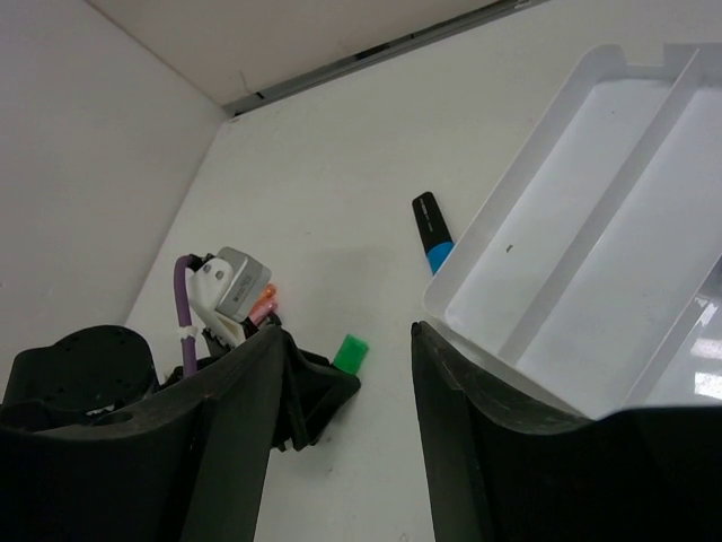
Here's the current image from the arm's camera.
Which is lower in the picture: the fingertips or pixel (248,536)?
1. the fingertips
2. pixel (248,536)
2
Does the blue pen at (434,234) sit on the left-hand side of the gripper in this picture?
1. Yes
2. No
2
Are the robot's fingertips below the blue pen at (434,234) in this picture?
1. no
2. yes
2
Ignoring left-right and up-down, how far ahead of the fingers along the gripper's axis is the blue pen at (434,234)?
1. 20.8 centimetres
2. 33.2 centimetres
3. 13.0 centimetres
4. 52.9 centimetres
1
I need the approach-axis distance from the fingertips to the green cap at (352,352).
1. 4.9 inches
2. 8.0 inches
1
